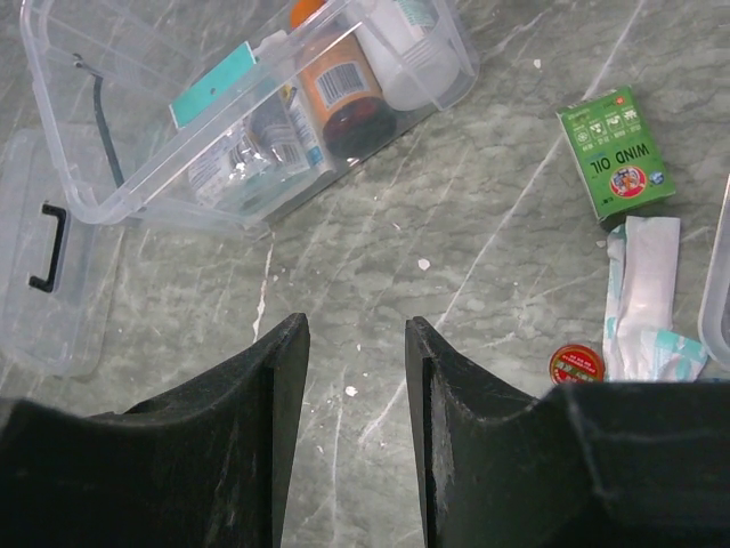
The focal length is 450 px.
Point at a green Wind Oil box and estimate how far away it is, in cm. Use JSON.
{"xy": [617, 156], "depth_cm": 21.2}
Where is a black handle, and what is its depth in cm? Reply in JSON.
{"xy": [37, 282], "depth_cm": 41.3}
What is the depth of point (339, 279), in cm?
29.9
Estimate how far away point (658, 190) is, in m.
0.206
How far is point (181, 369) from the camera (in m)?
0.356
